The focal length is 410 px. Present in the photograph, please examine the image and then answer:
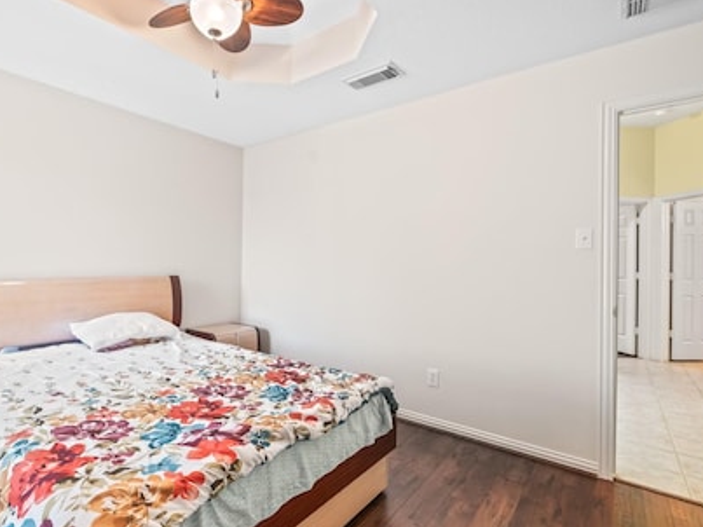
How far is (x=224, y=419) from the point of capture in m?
1.64

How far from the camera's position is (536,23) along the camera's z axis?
7.74 ft

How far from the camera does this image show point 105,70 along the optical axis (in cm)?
252

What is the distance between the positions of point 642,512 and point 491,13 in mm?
2659

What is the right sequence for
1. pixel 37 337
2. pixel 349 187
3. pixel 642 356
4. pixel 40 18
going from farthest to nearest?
pixel 642 356, pixel 349 187, pixel 37 337, pixel 40 18

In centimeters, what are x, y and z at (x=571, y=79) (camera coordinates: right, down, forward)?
(129, -114, 276)

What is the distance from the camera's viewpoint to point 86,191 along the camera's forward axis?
2.94 metres

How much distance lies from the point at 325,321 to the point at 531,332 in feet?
5.47

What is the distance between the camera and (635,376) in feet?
16.6

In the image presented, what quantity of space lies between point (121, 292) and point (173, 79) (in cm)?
174

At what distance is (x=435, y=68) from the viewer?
2808 mm

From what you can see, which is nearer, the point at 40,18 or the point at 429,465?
the point at 40,18

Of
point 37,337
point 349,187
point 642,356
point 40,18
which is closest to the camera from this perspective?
point 40,18

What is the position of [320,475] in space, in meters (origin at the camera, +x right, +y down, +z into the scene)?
(-0.16, 0.89, 1.74)

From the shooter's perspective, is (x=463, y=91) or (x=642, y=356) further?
(x=642, y=356)

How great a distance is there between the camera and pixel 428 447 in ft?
9.56

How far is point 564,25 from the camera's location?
2.40 metres

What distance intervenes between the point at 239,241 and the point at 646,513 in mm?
3734

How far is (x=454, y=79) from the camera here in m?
2.97

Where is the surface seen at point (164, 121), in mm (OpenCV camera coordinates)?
(-1757, -1325, 3495)

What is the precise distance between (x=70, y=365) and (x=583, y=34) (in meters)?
3.55

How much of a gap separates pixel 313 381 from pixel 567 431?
5.43ft

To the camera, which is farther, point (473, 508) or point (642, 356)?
point (642, 356)
